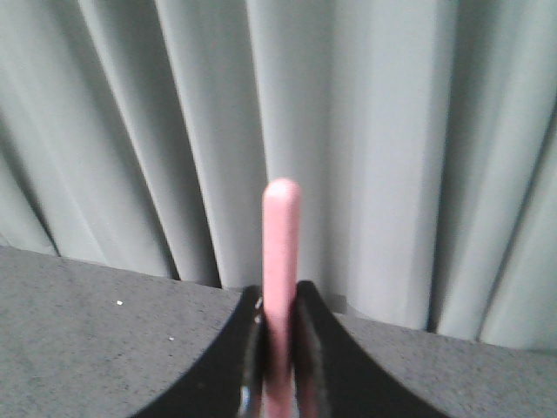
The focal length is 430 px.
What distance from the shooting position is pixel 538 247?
1.309ft

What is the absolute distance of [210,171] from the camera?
496 millimetres

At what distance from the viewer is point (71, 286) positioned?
0.613 metres

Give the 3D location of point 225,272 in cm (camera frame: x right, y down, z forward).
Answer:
(-6.8, 9.9, 58.2)

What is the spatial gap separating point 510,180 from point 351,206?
0.158 m

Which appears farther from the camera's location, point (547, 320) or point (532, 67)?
point (547, 320)

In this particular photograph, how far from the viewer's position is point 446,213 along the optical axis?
0.446m

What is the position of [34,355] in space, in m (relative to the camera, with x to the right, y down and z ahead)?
(-0.287, 0.186, 0.514)

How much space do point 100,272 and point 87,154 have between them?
0.644ft

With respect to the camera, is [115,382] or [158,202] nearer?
[115,382]

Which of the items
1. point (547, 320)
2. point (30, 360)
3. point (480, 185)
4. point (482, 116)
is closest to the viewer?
point (482, 116)

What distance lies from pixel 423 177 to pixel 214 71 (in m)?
0.229

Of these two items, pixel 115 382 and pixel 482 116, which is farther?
pixel 115 382

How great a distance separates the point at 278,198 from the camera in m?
0.090

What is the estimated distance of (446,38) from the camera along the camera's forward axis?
0.338 m

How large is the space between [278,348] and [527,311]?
0.437 metres

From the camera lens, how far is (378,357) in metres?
0.475

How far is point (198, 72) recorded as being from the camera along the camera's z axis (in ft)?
1.410

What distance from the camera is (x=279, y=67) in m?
0.394

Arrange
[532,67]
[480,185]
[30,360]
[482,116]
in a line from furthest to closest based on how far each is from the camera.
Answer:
1. [30,360]
2. [480,185]
3. [482,116]
4. [532,67]

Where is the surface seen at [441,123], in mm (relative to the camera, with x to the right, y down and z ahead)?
(145, -66, 377)

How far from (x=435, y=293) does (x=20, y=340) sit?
1.669 ft

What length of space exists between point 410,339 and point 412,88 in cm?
28.7
